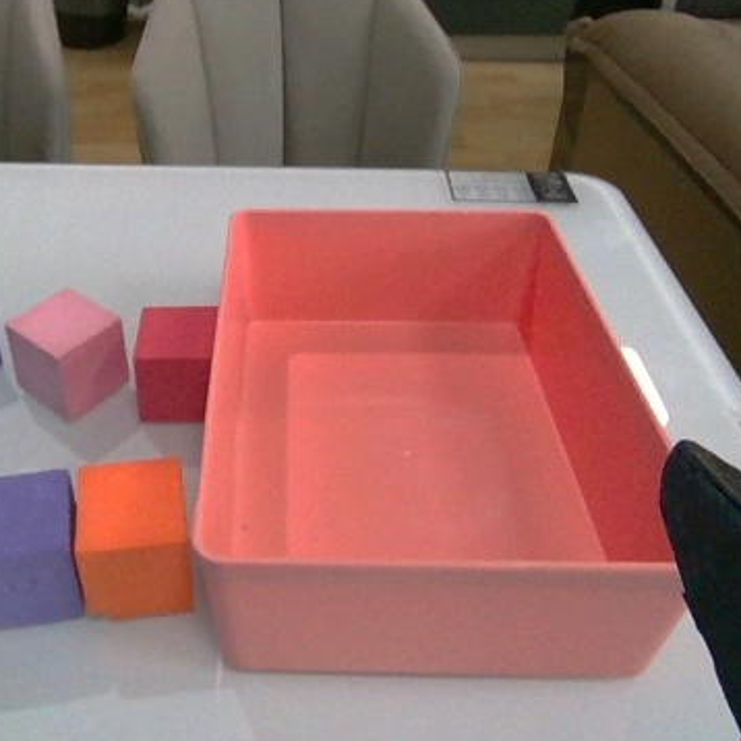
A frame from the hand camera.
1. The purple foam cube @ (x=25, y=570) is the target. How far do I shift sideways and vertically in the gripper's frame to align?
Left by 13 cm, down by 28 cm.
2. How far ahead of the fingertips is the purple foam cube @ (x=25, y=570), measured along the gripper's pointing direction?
22 cm.
